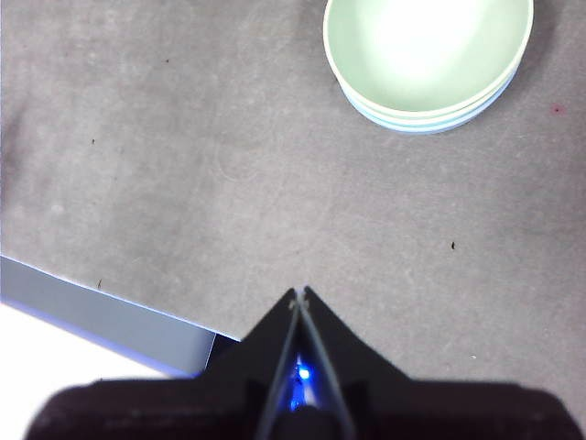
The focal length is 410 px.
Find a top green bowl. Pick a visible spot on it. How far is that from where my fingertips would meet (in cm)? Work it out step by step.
Where the fingertips would meet: at (299, 298), depth ≈ 13.4 cm
Top green bowl: at (414, 59), depth ≈ 36.2 cm
Ahead = object depth − fingertip depth = 36.2 − 13.4 = 22.8 cm
Right of the fingertips ≈ 10.0 cm
Down from the fingertips ≈ -16.5 cm
Total distance = √(ahead² + right² + down²) = √(22.8² + 10.0² + (-16.5)²) = 29.9 cm
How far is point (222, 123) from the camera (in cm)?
41.6
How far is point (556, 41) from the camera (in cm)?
33.2
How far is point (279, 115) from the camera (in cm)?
39.8
